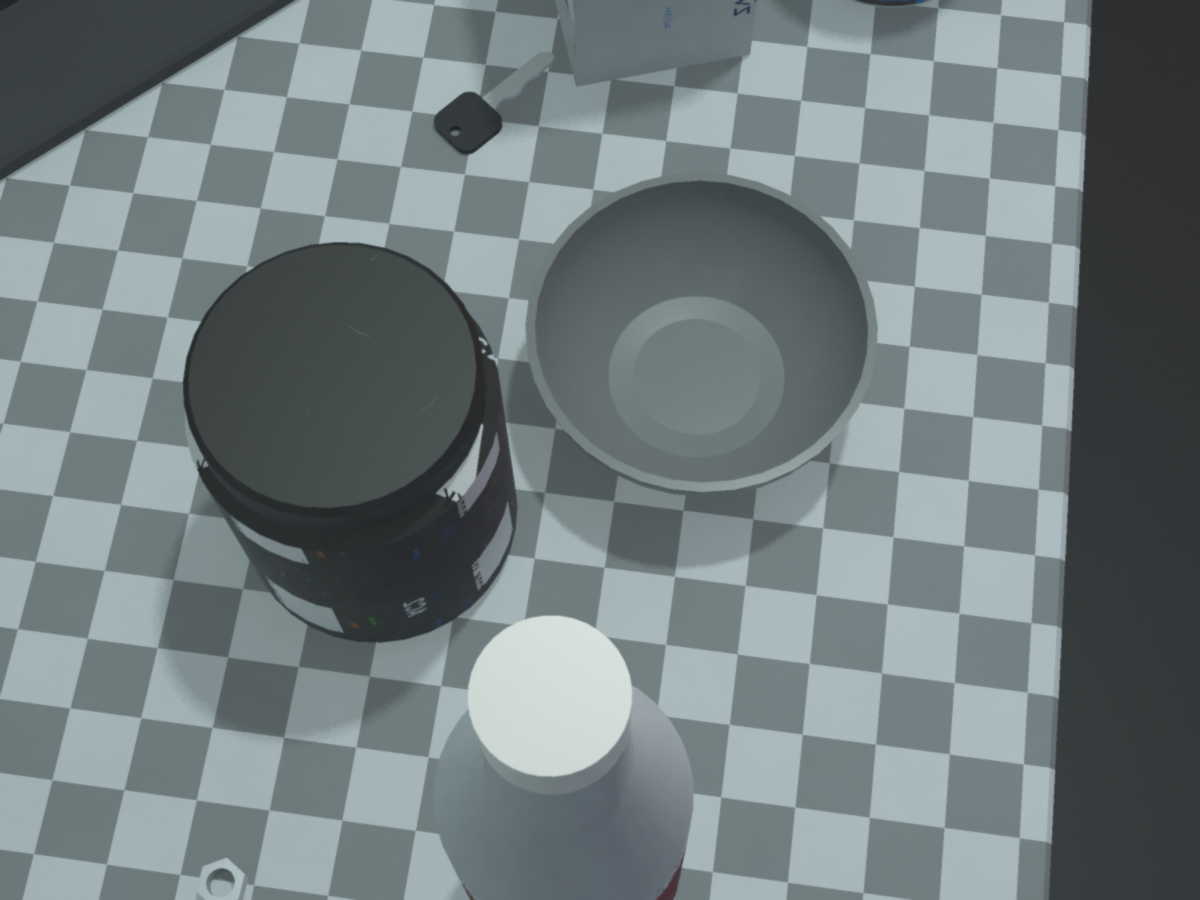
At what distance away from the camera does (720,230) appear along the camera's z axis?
0.60 m

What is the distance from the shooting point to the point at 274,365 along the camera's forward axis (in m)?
0.49

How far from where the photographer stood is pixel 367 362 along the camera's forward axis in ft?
1.59

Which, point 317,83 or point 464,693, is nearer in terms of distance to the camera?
point 464,693

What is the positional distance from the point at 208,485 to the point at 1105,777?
43.54 inches

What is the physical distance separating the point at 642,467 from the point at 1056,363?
146mm

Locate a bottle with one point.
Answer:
(562, 774)

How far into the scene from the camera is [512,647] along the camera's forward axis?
1.108ft

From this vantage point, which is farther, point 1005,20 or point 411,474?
point 1005,20

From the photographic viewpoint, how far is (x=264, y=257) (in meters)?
0.63

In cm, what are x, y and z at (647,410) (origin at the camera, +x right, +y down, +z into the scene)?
(1.6, -1.3, 60.1)

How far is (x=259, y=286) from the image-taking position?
1.623 feet

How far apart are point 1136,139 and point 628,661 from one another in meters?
1.24

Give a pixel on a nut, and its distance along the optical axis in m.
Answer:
(217, 869), 0.546 m

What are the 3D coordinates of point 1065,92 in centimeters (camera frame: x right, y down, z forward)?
(16.5, -12.7, 64.9)

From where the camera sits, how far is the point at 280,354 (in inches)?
19.18

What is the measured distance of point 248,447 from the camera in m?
0.48

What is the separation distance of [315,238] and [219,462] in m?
0.17

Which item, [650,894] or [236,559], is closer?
[650,894]
